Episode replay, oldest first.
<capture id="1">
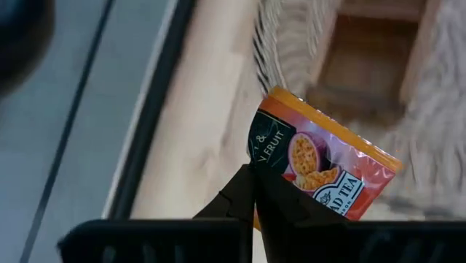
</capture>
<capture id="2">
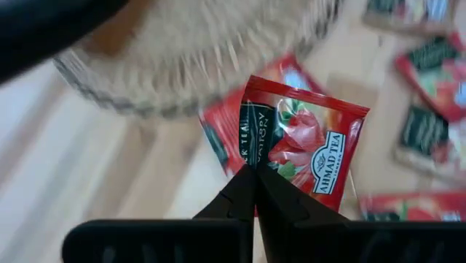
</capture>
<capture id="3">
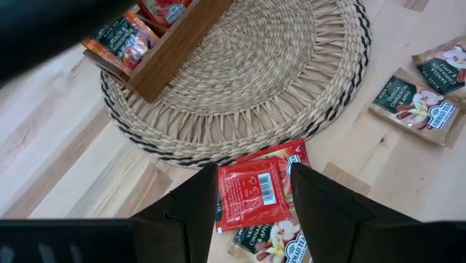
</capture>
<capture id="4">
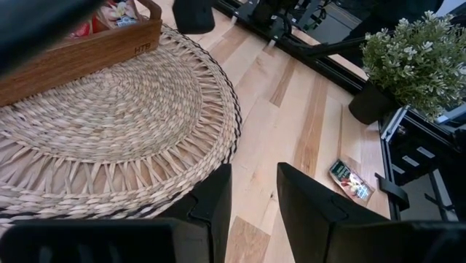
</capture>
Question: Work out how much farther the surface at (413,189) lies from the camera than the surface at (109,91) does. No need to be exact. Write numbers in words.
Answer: One hundred sixty-six centimetres.

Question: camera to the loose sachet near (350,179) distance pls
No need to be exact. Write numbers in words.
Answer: Thirty-seven centimetres.

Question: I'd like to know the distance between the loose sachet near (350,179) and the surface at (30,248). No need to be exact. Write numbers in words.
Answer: Forty centimetres.

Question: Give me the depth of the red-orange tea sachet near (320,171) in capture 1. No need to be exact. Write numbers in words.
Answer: Eleven centimetres.

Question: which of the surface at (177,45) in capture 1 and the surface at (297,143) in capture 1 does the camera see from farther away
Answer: The surface at (177,45) in capture 1.

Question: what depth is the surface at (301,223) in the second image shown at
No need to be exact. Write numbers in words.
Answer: Six centimetres.

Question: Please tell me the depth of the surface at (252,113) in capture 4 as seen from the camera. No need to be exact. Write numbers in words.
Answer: Thirty-nine centimetres.

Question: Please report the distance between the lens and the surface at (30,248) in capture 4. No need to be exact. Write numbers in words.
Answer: Three centimetres.

